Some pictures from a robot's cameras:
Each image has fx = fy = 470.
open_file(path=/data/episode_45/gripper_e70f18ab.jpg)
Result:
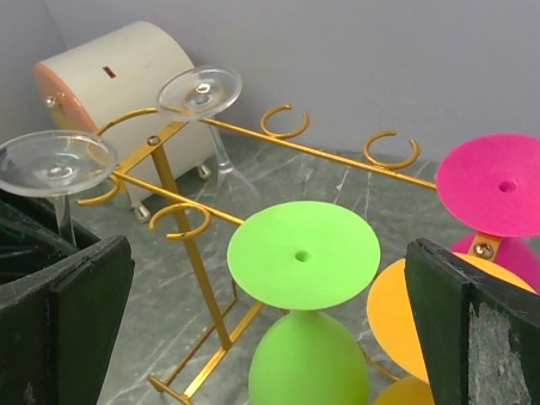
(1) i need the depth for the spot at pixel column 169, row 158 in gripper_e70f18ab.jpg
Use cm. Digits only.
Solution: 69.4
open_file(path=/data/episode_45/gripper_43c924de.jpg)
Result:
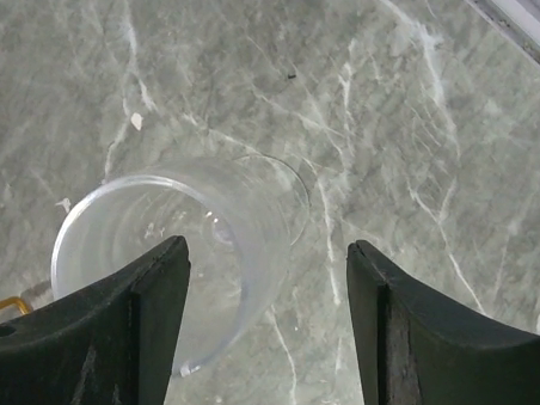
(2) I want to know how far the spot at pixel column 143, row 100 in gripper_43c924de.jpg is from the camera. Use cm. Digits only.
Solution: 31.1
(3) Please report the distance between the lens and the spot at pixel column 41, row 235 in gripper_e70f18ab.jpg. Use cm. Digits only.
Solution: 28.8
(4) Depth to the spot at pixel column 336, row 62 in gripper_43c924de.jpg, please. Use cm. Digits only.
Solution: 29.1
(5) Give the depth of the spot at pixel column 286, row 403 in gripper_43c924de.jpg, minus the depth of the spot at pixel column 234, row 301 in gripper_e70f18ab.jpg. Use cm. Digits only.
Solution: -30.9
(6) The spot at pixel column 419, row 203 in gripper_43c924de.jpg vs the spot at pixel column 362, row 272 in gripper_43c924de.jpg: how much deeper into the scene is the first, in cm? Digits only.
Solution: 16.9
